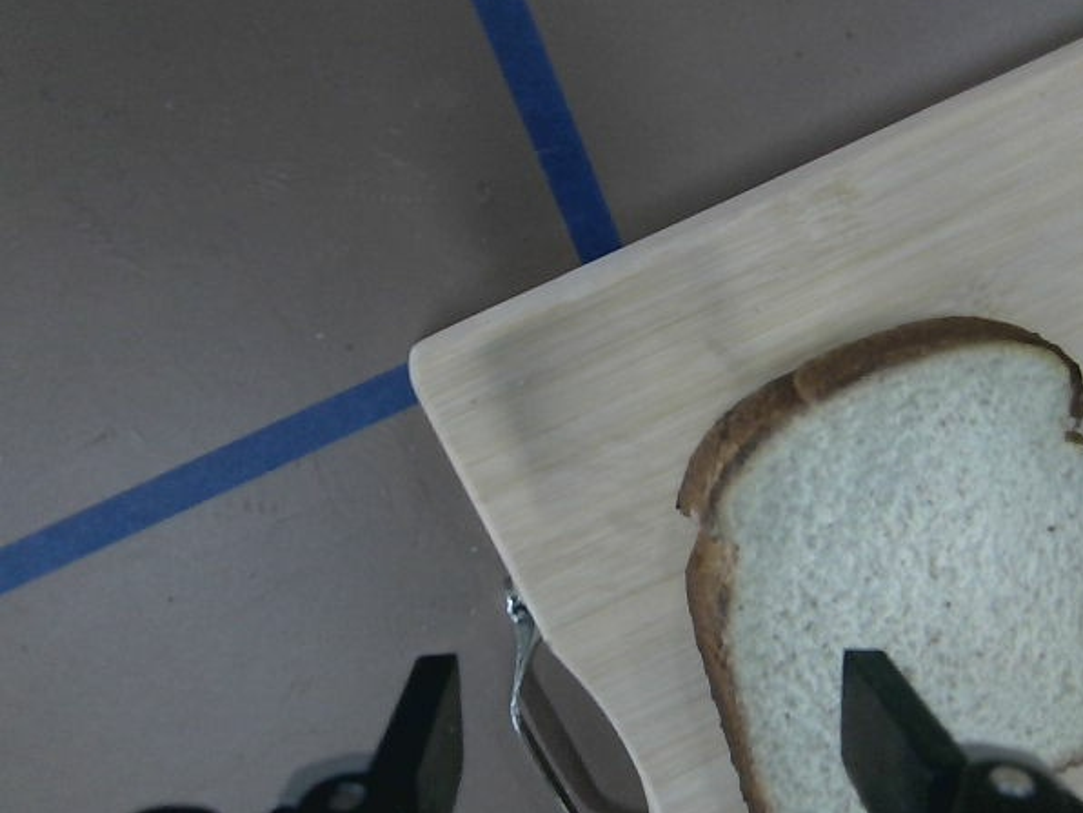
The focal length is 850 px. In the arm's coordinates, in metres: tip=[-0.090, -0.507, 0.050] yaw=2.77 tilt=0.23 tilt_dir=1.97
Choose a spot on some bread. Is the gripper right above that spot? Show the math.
Bread: pixel (905, 501)
Where the gripper would land: (607, 583)
Gap right in the picture ≈ 0.067 m
Gap up in the picture ≈ 0.021 m
Picture right, in the arm's axes = (cos(yaw), sin(yaw)) = (cos(2.77), sin(2.77)) = (-0.932, 0.363)
Picture up, in the arm's axes = (-sin(yaw), cos(yaw)) = (-0.363, -0.932)
Move = gap right × picture right + gap up × picture up = 0.067 × (-0.932, 0.363) + 0.021 × (-0.363, -0.932) = (-0.070, 0.005) m
Target = tip + move = (-0.090, -0.507) + (-0.070, 0.005) = (-0.160, -0.502) m
Distance to move = √((-0.070)² + 0.005²) = 0.070 m
Lined up (within 0.02 m)? 0.070 ≥ 0.02, so no
